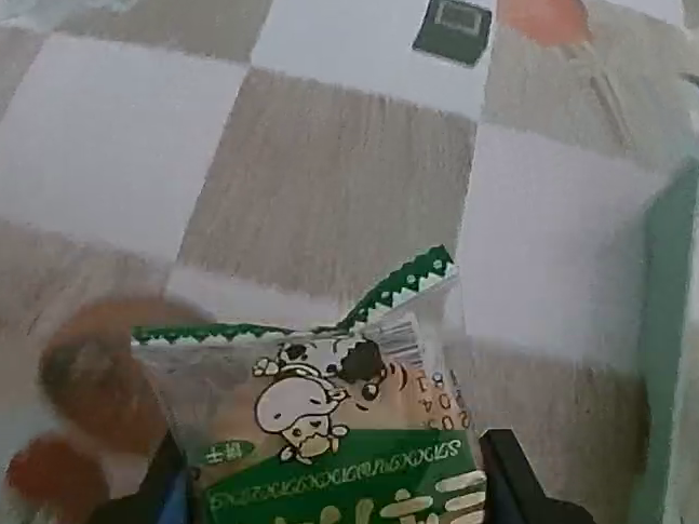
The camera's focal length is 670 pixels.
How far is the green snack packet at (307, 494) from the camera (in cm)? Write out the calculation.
Actual span ~ 4.7 cm
Endpoints: (196, 515), (480, 463)
Apparent span = sqrt((480 - 196)**2 + (515 - 463)**2) = 289 px
Depth = focal length * actual span / apparent span = 670 * 4.7 / 289 = 10.9 cm
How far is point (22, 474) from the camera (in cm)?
13.8
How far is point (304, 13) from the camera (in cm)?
18.6
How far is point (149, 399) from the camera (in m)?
0.146
